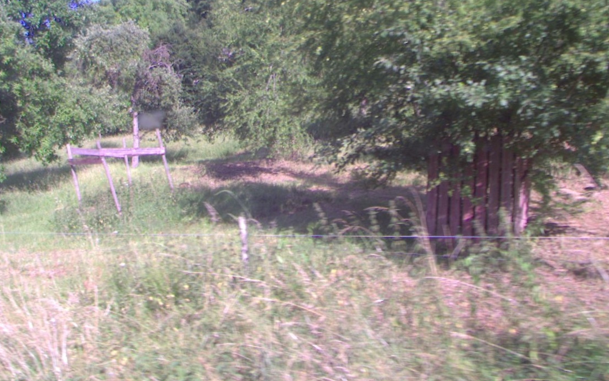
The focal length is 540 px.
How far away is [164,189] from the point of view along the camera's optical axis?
14.1 m

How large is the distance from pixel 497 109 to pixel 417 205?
16.6ft

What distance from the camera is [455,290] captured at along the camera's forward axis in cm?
716

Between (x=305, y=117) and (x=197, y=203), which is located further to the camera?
(x=197, y=203)

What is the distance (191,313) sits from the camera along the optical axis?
16.1 feet

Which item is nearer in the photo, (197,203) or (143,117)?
(197,203)

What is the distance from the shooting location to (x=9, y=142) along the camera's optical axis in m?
17.6

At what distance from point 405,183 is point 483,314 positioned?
8519mm

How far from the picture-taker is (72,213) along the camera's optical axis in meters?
11.9

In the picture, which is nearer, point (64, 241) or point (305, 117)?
point (305, 117)

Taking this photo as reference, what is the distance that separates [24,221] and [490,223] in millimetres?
12120

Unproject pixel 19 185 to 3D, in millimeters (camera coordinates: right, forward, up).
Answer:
(-10786, 20221, 172)

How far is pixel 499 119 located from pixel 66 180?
627 inches

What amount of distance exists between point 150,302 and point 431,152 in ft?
17.4

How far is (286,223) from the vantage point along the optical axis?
11259 mm

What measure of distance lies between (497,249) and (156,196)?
8013mm

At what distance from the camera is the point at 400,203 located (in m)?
12.3

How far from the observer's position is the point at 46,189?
18.1 m

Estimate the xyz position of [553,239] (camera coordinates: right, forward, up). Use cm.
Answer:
(434, 961, -83)

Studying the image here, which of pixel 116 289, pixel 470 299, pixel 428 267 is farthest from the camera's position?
pixel 428 267

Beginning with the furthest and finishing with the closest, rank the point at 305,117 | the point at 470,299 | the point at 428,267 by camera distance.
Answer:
the point at 305,117 → the point at 428,267 → the point at 470,299

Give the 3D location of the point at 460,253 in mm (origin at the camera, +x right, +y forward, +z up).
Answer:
(2501, 8788, -977)

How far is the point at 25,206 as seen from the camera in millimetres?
15980
